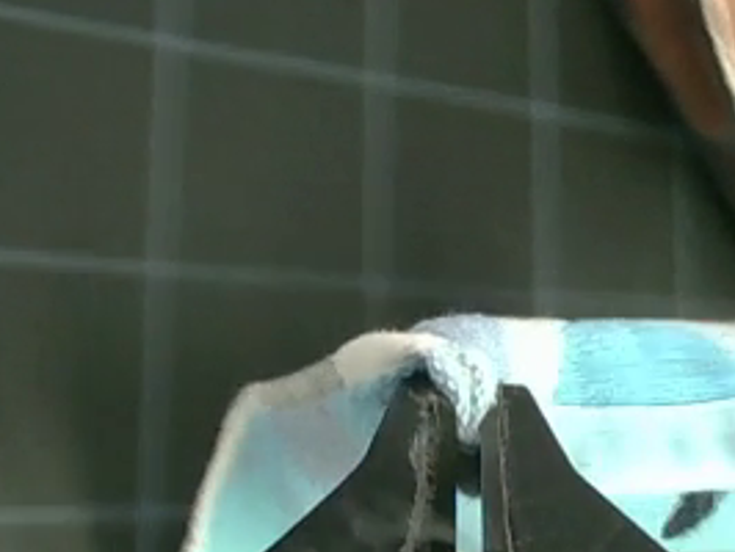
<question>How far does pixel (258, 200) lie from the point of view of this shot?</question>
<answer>53.2 cm</answer>
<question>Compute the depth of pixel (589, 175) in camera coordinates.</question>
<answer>62.2 cm</answer>
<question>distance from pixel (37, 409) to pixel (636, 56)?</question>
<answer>39.9 cm</answer>
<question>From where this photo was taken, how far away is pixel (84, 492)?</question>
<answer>47.9 cm</answer>
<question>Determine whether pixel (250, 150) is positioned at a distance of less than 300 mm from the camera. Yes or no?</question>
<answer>No</answer>
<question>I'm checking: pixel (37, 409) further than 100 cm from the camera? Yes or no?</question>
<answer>No</answer>
